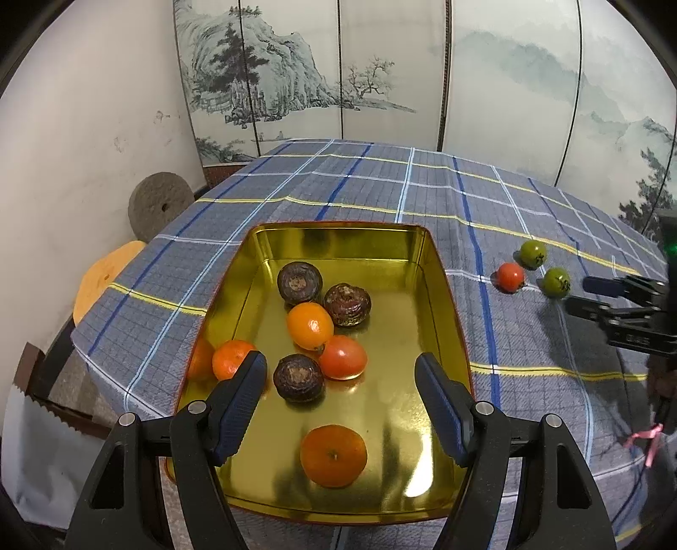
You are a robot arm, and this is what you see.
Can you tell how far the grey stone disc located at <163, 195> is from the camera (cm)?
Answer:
119.0 cm
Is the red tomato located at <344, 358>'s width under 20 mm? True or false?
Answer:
false
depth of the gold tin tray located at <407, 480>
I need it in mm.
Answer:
132 mm
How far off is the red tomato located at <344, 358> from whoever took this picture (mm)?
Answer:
171 mm
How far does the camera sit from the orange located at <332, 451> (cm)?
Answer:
12.3 cm
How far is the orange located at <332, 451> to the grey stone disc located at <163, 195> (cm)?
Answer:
159.9 cm
